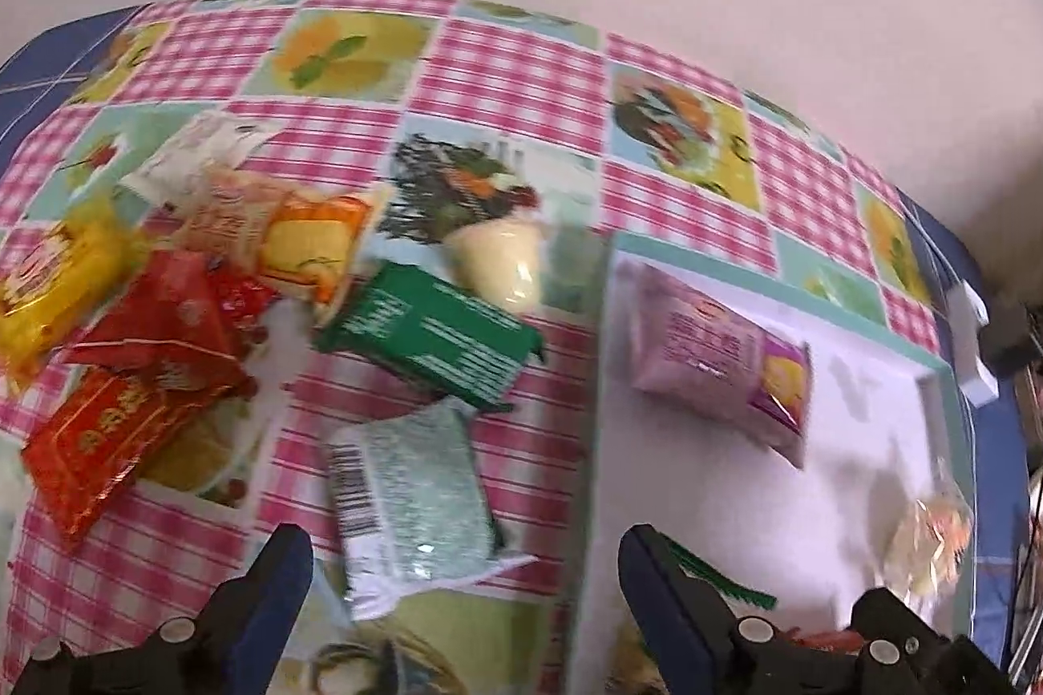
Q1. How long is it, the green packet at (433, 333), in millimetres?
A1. 73 millimetres

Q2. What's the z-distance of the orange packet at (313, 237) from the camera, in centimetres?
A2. 18.2 centimetres

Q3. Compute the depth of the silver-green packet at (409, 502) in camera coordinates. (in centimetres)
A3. 16.1 centimetres

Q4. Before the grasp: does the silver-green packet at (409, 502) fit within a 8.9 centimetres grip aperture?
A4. yes

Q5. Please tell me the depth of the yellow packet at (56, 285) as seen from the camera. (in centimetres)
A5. 16.0 centimetres

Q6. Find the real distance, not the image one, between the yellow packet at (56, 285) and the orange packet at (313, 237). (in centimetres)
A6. 12.4 centimetres

